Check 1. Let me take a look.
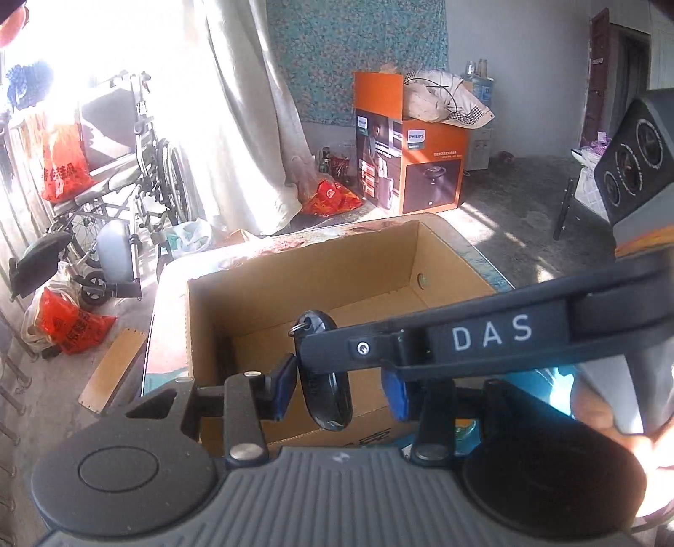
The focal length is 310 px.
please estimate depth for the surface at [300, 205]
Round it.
Maybe 151 centimeters.

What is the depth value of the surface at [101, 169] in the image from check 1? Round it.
Roughly 119 centimeters from the viewpoint.

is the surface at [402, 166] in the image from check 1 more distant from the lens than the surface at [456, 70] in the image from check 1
No

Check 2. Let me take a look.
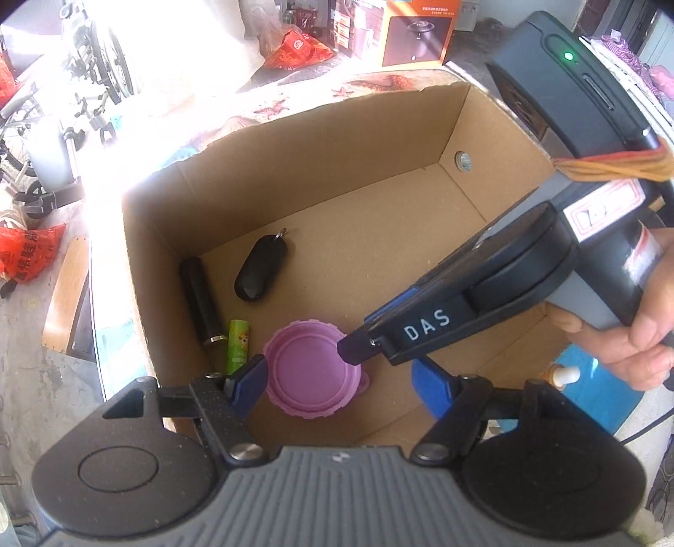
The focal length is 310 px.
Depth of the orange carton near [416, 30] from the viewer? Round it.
Close to 99 centimeters.

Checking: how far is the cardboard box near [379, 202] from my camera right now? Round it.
I'd estimate 31 centimeters.

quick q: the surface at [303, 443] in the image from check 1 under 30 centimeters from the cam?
Yes

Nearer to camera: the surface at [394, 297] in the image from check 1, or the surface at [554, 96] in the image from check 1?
Pretty sure it's the surface at [394, 297] in the image from check 1.

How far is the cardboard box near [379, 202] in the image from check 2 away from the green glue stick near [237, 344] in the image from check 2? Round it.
It comes to 19 centimeters.

